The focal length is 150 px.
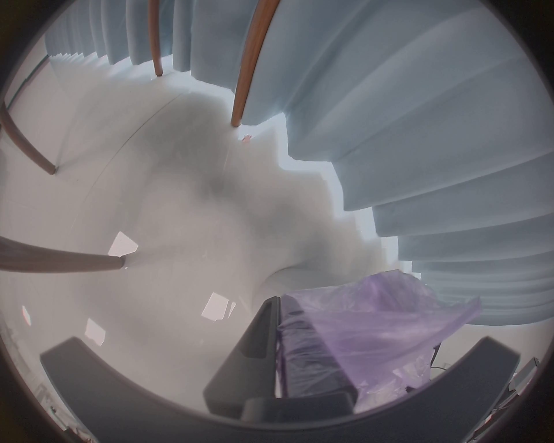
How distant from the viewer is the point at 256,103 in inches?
10.76

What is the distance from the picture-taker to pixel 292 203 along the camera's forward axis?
38.2cm

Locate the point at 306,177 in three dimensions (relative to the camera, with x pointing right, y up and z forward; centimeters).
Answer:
(8.3, 12.6, 40.9)

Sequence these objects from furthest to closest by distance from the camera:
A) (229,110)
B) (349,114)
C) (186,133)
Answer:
1. (229,110)
2. (186,133)
3. (349,114)

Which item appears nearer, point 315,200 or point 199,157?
point 199,157

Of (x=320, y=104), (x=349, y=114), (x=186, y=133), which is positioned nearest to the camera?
(x=349, y=114)

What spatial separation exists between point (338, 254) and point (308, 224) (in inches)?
5.32

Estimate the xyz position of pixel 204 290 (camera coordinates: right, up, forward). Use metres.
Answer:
(-0.153, -0.144, 0.277)

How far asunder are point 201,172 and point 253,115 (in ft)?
0.589

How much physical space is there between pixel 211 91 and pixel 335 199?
49.8 cm

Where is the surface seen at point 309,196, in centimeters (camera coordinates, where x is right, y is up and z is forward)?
(8.8, 7.1, 40.5)

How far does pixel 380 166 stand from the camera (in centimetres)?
29.2

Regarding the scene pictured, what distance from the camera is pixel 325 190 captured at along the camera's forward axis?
43.0 cm

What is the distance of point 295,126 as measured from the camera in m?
0.332

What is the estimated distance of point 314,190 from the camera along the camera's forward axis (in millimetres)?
414

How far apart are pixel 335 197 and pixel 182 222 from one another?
0.418 metres

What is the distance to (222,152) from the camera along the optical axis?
1.080 feet

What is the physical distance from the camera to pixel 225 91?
1.127ft

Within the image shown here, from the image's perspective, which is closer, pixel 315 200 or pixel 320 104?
pixel 320 104

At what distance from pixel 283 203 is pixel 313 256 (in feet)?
0.532

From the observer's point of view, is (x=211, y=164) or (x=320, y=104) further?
(x=211, y=164)

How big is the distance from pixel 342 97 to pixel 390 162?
0.577 ft

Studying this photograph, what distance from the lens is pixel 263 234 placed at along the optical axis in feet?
1.128
